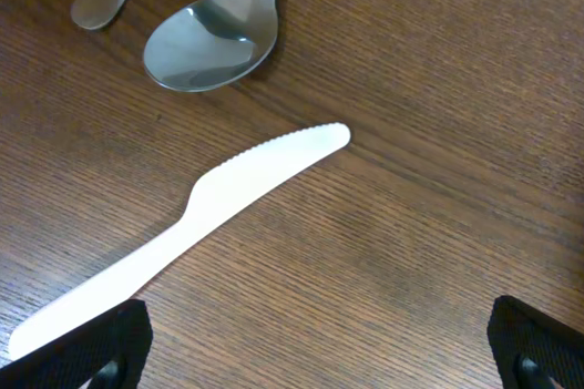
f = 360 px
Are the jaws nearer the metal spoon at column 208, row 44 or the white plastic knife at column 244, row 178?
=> the white plastic knife
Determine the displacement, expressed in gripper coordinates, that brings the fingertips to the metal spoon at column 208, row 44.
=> 4.7 cm left, then 6.1 cm up, then 9.0 cm forward
